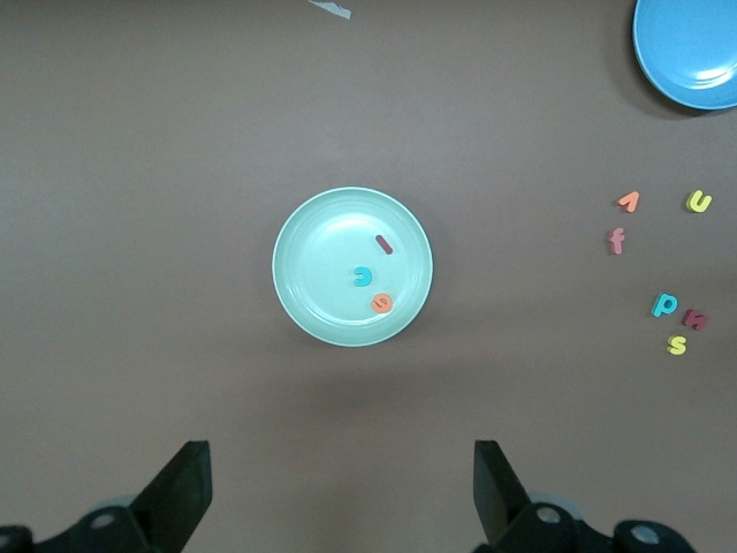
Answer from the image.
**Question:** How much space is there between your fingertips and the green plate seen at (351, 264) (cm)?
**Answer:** The Euclidean distance from the gripper fingertips to the green plate seen at (351, 264) is 41.3 centimeters.

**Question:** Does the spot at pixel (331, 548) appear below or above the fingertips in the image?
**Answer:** The spot at pixel (331, 548) appears below the fingertips in the image.

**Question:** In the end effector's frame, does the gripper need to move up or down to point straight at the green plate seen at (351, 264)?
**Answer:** For pointing at the green plate seen at (351, 264), the required vertical shift in the gripper frame is up.

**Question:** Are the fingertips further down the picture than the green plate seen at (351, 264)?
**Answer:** Yes.

